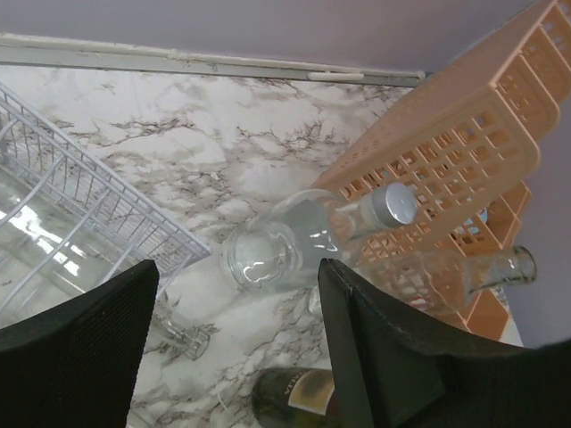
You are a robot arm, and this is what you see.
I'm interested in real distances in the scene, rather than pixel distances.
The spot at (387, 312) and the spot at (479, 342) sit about 2.3 cm from each other.
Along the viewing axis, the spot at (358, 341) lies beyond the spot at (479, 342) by 2.5 cm.
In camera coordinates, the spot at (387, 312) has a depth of 9.3 cm.
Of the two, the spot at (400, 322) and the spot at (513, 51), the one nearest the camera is the spot at (400, 322).
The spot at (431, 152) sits 40.0 cm from the camera.
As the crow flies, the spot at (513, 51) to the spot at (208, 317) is 40.1 cm.
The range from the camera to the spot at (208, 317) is 42.6 cm.
